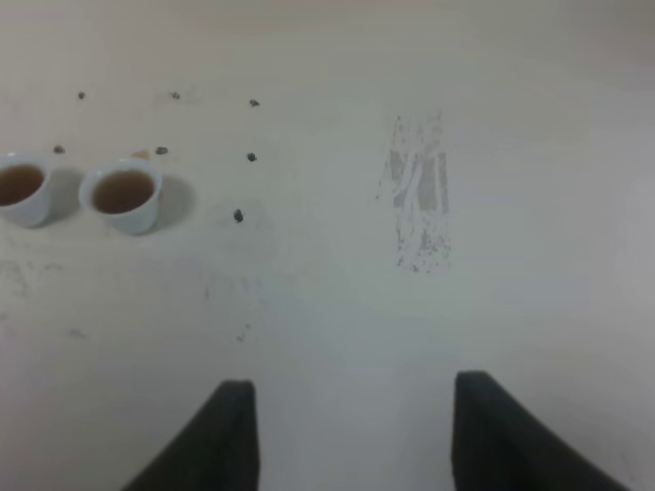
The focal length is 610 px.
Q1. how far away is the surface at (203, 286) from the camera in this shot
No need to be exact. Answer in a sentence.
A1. From the lens, the surface at (203, 286) is about 44 cm away.

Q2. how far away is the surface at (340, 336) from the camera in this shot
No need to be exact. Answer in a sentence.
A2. From the lens, the surface at (340, 336) is about 41 cm away.

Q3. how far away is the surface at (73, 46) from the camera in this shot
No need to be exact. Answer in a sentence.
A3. From the lens, the surface at (73, 46) is about 64 cm away.

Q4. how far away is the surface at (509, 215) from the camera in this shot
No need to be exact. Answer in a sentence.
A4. From the lens, the surface at (509, 215) is about 47 cm away.

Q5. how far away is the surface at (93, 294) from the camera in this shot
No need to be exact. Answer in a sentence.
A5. From the lens, the surface at (93, 294) is about 44 cm away.

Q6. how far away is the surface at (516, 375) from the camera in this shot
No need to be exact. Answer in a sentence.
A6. From the lens, the surface at (516, 375) is about 39 cm away.

